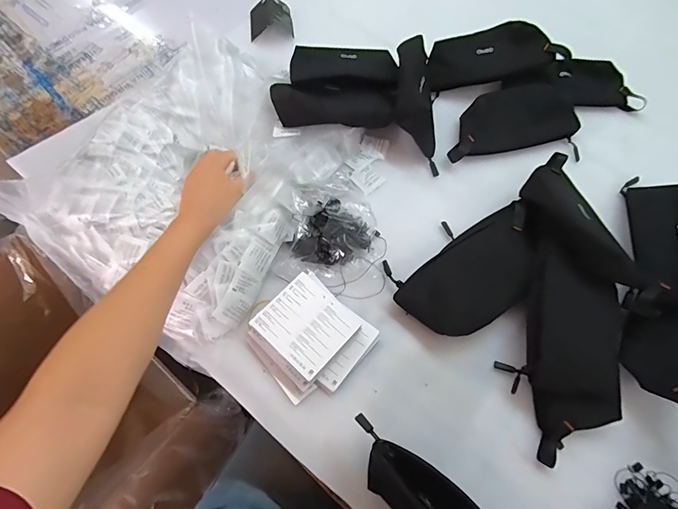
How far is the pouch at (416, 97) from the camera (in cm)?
60.6
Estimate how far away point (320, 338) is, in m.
0.457
